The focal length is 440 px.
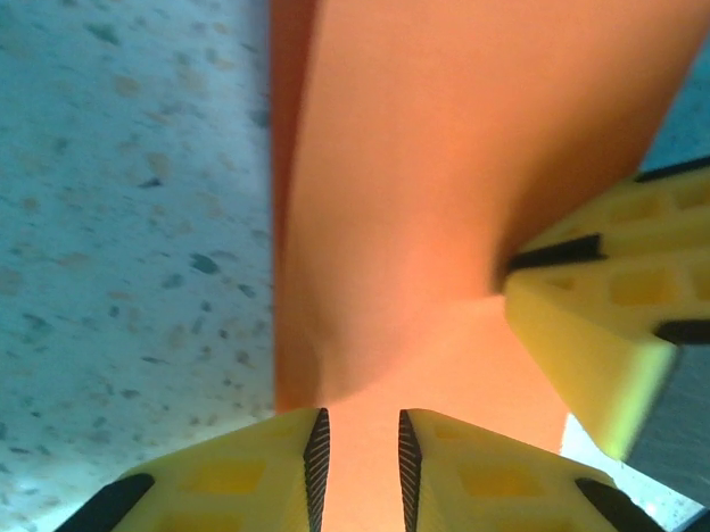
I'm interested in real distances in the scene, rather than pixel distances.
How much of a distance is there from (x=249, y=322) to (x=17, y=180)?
43mm

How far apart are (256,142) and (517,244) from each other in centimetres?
6.8

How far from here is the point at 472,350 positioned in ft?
0.38

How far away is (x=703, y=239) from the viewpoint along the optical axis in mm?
87

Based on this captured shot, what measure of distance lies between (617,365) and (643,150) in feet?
0.23

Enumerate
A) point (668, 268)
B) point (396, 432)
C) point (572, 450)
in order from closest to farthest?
point (668, 268) < point (396, 432) < point (572, 450)

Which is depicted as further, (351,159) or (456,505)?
(351,159)

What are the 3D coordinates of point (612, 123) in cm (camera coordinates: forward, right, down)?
(10.7, 6.3, -3.5)

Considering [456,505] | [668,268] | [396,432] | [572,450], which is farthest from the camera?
[572,450]

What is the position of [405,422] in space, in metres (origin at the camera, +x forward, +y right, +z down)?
(0.082, 0.009, 0.029)

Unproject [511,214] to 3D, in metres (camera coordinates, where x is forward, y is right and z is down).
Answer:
(0.104, 0.037, -0.012)

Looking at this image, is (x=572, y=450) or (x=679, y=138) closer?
(x=679, y=138)

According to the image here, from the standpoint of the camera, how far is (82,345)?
0.07m

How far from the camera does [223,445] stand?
0.07 m

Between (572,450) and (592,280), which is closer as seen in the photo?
(592,280)

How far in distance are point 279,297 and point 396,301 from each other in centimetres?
2.8

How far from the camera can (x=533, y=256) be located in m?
0.10

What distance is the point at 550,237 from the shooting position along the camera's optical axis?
0.11 m

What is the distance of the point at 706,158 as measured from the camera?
4.03 inches

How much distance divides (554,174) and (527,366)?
0.06m

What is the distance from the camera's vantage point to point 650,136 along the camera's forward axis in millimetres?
115

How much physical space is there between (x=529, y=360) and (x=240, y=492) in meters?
0.09

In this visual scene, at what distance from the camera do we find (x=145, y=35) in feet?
0.20
